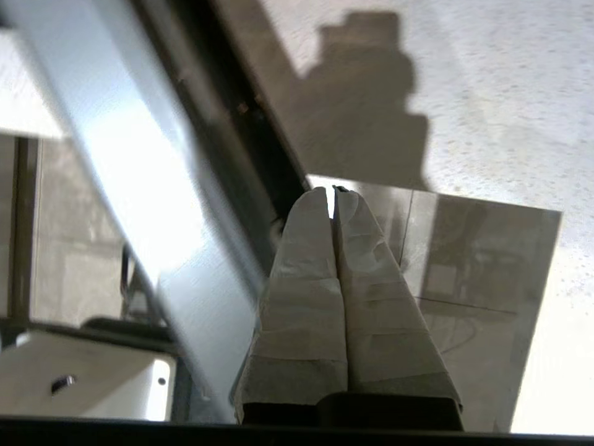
How much distance separates the camera from the spot at pixel (521, 409) (centimeters)? Answer in a sentence.
The spot at pixel (521, 409) is at a depth of 40.1cm.
Taking depth into account, what's the distance between the spot at pixel (560, 178) and the spot at pixel (320, 43) (centimeters)? Answer in a sentence.
The estimated distance from the spot at pixel (320, 43) to the spot at pixel (560, 178) is 25.2cm.
What's the distance from my viewpoint to the spot at pixel (498, 404) (centimeters)? Answer in a sentence.
The range from the camera to the spot at pixel (498, 404) is 40.6cm.
Report the depth value at the spot at pixel (355, 90). Answer in centimeters. Answer in a sentence.
Relative to the camera, the spot at pixel (355, 90) sits at a depth of 36.8cm.
how far is the spot at pixel (355, 90) from the spot at pixel (498, 404) in real life
Answer in centimeters. Answer in a sentence.
The vector from the spot at pixel (498, 404) to the spot at pixel (355, 90) has a length of 34.7cm.
Estimate depth: the spot at pixel (498, 46). Answer in centimeters. Answer in a sentence.
The image puts the spot at pixel (498, 46) at a depth of 35.0cm.
Give me the range from the camera to the spot at pixel (560, 178). Answer in centimeters. Answer in a sentence.
The depth of the spot at pixel (560, 178) is 36.2cm.
Using depth, how far is the spot at pixel (498, 46) from the spot at pixel (521, 409) (centimeters)? Answer in a sentence.
A straight line from the spot at pixel (498, 46) to the spot at pixel (521, 409) would be 35.3cm long.
